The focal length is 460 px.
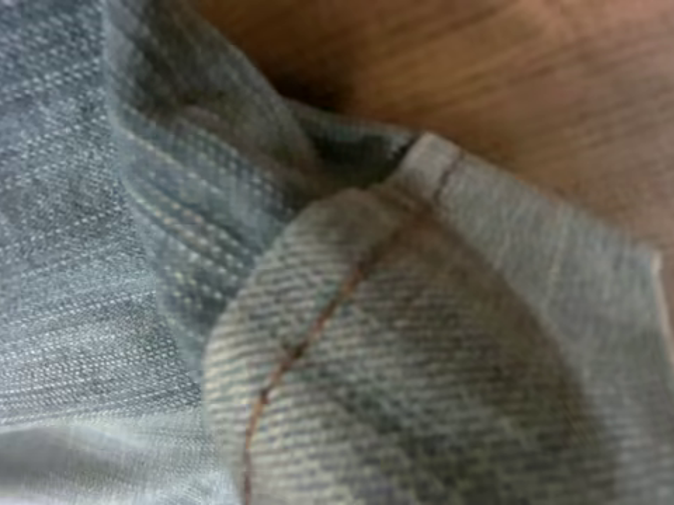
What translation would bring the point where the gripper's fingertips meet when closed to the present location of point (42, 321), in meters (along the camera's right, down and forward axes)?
(-0.072, -0.019, 0.010)

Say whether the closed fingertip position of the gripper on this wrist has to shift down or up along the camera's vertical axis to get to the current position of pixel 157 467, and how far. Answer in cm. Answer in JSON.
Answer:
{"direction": "down", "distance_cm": 2.2}

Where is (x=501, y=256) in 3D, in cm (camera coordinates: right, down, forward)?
(2.7, 0.1, 7.3)

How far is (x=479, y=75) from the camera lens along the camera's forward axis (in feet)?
0.224

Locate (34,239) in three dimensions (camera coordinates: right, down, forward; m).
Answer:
(-0.060, -0.003, 0.096)

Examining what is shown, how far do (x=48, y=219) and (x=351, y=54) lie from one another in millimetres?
67

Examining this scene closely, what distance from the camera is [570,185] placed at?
7.2cm

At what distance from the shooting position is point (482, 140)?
7.2 centimetres

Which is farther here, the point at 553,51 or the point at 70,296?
the point at 70,296

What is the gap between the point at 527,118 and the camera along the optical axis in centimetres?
6.9

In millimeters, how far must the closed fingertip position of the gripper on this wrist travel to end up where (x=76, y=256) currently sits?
69

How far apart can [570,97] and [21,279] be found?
0.111 meters

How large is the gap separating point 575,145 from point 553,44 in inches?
0.62

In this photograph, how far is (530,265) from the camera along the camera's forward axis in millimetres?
73

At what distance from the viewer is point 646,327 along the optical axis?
0.246ft

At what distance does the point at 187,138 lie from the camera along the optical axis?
7.1 centimetres

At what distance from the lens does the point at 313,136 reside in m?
0.076

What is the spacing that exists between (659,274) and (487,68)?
46 millimetres

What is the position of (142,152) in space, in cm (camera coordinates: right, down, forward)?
(-3.0, -1.6, 7.3)

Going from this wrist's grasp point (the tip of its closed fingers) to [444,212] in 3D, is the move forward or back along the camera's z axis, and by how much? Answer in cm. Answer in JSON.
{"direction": "back", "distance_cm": 2.2}

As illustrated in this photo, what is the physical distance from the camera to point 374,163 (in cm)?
7.6

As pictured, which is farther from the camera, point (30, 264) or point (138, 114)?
point (30, 264)

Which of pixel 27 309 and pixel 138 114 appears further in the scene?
pixel 27 309

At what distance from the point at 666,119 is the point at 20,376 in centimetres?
14.2
